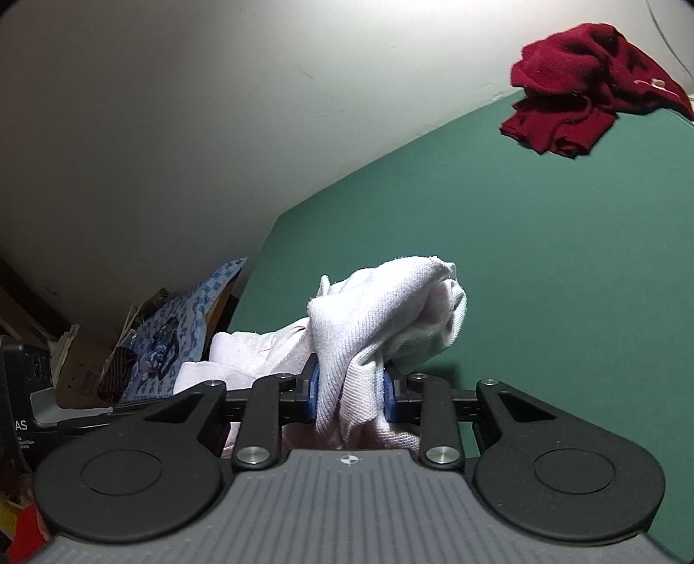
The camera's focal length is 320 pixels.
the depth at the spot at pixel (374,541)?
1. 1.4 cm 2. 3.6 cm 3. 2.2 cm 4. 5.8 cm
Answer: 2. 3.6 cm
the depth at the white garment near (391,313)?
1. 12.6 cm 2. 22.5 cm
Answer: 1. 12.6 cm
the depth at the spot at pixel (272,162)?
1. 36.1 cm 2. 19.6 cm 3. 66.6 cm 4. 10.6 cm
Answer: 3. 66.6 cm
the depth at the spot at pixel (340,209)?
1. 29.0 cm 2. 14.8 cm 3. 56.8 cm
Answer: 3. 56.8 cm
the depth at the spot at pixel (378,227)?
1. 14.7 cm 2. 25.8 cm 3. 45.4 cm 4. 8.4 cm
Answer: 3. 45.4 cm
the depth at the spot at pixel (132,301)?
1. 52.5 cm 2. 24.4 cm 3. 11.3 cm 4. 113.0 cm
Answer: 4. 113.0 cm
